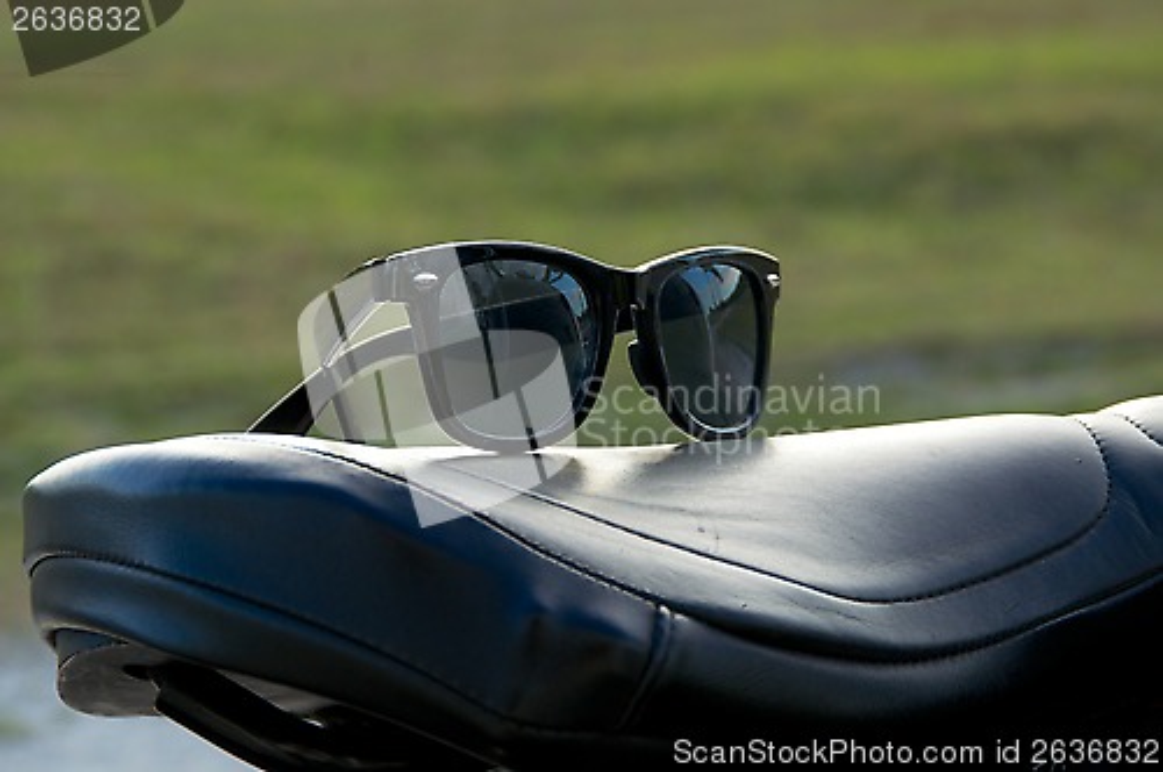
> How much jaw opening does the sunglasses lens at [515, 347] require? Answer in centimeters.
4.8 centimeters.
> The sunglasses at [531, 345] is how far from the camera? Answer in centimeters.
106.2 centimeters.
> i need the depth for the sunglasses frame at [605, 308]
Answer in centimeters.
107.8 centimeters.
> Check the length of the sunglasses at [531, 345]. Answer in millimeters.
144 millimeters.
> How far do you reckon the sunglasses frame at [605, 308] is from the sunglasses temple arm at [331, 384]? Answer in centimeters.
9.7 centimeters.
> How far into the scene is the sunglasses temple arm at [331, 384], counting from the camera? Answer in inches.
43.9 inches.
